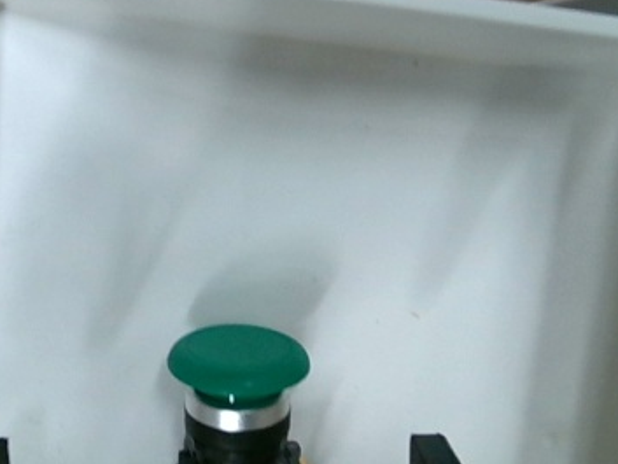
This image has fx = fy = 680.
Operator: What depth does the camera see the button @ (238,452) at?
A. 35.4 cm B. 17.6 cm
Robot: B
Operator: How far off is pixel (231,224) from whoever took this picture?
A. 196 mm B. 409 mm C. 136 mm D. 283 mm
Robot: A
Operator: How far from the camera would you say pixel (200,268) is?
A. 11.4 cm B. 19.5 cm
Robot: B
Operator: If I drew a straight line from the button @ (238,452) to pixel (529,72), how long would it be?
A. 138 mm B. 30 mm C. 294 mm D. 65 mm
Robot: A
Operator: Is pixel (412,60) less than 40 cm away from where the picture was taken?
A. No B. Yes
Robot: B
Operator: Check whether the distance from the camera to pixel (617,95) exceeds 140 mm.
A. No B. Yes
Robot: B
